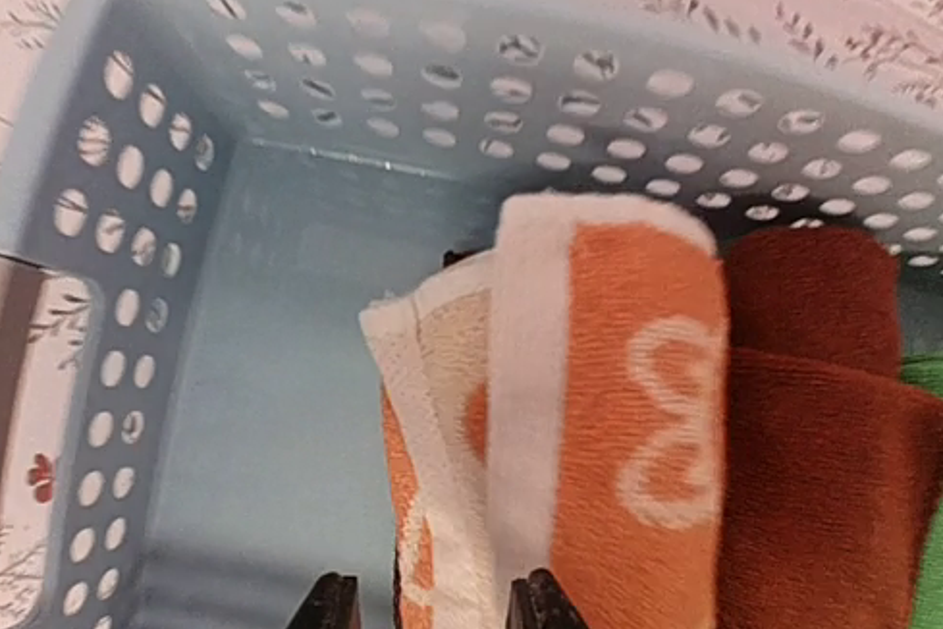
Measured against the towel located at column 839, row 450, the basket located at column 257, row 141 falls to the left in the image.
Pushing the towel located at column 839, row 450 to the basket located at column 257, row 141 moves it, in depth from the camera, farther
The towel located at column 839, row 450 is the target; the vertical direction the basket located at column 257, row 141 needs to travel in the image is down.
